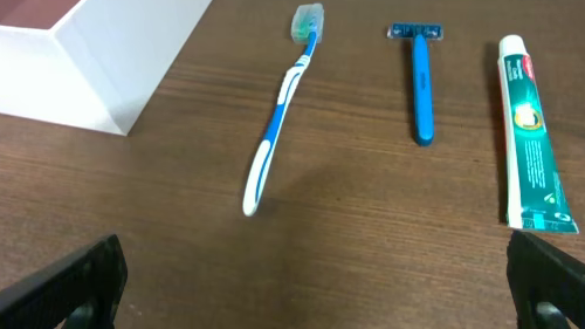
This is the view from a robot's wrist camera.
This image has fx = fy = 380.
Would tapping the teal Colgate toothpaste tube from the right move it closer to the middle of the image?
Yes

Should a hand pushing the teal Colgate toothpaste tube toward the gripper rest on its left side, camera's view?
No

